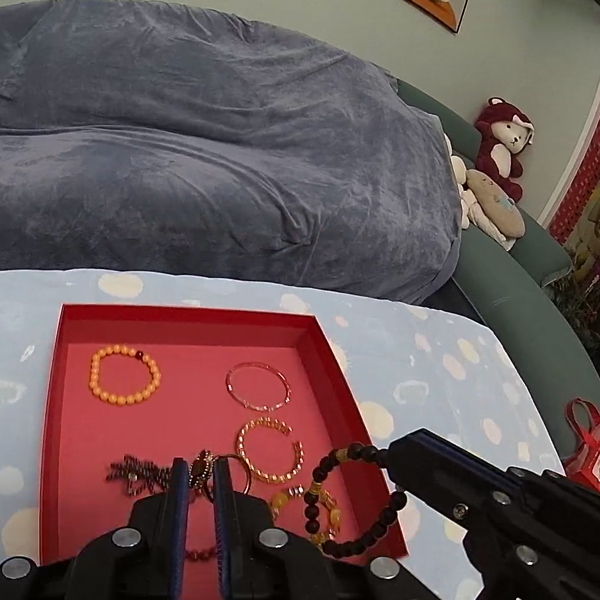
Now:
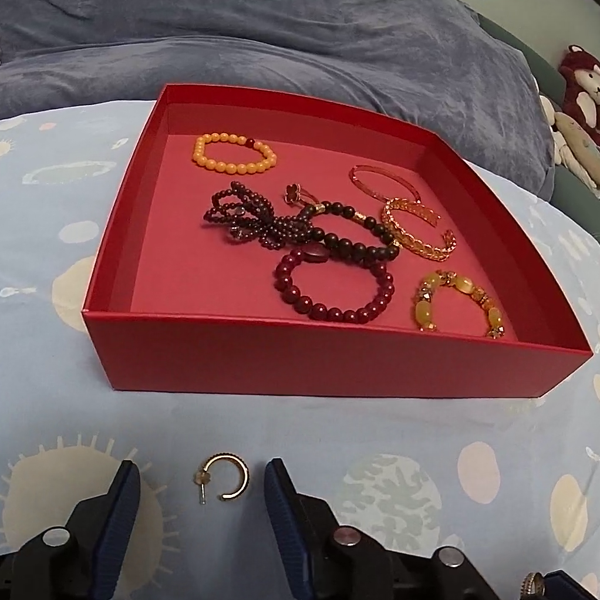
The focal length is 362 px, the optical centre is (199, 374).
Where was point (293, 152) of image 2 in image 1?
[178, 360]
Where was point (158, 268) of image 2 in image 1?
[72, 523]
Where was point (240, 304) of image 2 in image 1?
hidden
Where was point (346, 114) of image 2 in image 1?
[228, 317]
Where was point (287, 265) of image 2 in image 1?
hidden
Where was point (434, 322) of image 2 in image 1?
hidden
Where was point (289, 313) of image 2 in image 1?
hidden
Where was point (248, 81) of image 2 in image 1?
[155, 192]
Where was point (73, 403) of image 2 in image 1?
out of view
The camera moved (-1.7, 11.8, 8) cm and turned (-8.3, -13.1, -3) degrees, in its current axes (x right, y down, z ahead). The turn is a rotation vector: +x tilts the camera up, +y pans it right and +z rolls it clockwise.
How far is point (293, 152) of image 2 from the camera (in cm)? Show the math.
In image 1: (178, 360)
Lens distortion: too large to triangulate
Depth: about 24.5 cm
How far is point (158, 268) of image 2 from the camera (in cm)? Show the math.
In image 1: (72, 523)
Lens distortion: too large to triangulate
Depth: about 17.3 cm
